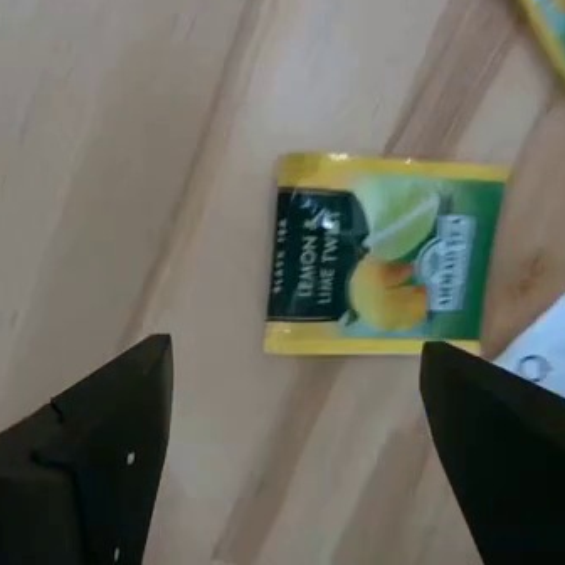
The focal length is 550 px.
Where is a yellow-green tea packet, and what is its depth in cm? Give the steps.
Position in the image: (387, 221)
Edges: (275, 250), (486, 267)
Span in pixels = √((486 - 275)² + (267 - 250)²) = 212 px
Real span ≈ 7.5 cm
Depth = focal length · real span / span in pixels = 550 · 7.5 / 212 = 19.5 cm
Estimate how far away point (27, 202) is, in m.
0.170
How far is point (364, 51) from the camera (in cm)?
17.2
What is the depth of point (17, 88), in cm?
16.2
